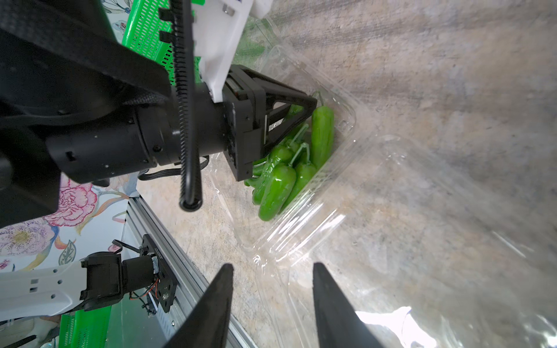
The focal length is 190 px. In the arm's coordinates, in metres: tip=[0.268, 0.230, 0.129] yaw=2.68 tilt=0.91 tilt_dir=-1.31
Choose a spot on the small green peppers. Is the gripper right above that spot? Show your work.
Small green peppers: pixel (276, 186)
Going straight down, the gripper lands at: (354, 242)
Gap right in the image ≈ -0.051 m
Gap up in the image ≈ 0.048 m
Image right, in the arm's axes = (cos(yaw), sin(yaw)) = (cos(2.68), sin(2.68)) = (-0.895, 0.445)
Image up, in the arm's axes = (-sin(yaw), cos(yaw)) = (-0.445, -0.895)
Move = gap right * image right + gap up * image up = -0.051 * (-0.895, 0.445) + 0.048 * (-0.445, -0.895) = (0.024, -0.066) m
New position = tip + move = (0.268, 0.230) + (0.024, -0.066) = (0.292, 0.164) m
Distance to move = sqrt(0.024^2 + (-0.066)^2) = 0.070 m
Lined up (within 0.02 m)? 0.070 >= 0.02, so no
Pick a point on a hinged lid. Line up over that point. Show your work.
Hinged lid: pixel (392, 210)
Going straight down, the gripper lands at: (354, 242)
Gap right in the image ≈ 0.034 m
Gap up in the image ≈ 0.028 m
Image right, in the arm's axes = (cos(yaw), sin(yaw)) = (cos(2.68), sin(2.68)) = (-0.895, 0.445)
Image up, in the arm's axes = (-sin(yaw), cos(yaw)) = (-0.445, -0.895)
Move = gap right * image right + gap up * image up = 0.034 * (-0.895, 0.445) + 0.028 * (-0.445, -0.895) = (-0.043, -0.010) m
New position = tip + move = (0.268, 0.230) + (-0.043, -0.010) = (0.225, 0.220) m
Distance to move = sqrt((-0.043)^2 + (-0.010)^2) = 0.044 m
Lined up to begin with (within 0.02 m)? 0.044 >= 0.02, so no
